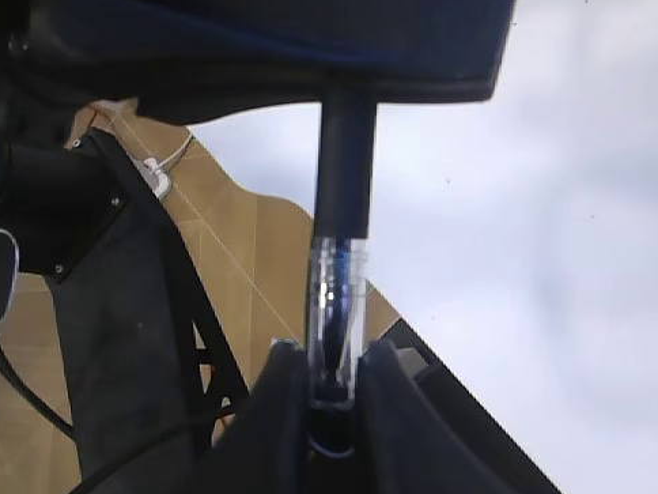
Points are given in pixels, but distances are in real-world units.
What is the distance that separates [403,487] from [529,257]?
1.057ft

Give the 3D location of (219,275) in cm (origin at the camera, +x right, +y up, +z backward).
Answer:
(-25.2, -6.5, -154.5)

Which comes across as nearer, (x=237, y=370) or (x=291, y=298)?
(x=237, y=370)

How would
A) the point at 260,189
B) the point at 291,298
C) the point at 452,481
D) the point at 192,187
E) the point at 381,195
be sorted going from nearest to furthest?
the point at 452,481 → the point at 381,195 → the point at 260,189 → the point at 291,298 → the point at 192,187

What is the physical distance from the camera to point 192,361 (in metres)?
0.53

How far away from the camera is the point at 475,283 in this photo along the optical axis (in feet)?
1.29

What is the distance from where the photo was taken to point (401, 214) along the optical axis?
0.42m

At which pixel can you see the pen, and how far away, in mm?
(340, 289), 102 mm

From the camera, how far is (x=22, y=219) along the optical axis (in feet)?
1.54

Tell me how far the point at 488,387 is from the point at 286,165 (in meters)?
0.20

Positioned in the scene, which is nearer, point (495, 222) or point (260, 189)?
point (495, 222)

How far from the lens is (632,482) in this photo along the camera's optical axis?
1.110ft

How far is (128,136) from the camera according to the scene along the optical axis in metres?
1.78

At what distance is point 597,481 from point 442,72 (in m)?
0.31

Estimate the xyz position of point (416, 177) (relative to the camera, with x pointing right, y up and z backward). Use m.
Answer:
(0.056, 0.044, -0.420)

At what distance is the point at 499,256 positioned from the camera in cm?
38.7

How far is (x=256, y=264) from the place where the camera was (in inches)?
58.82

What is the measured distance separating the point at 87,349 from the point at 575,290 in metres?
0.38
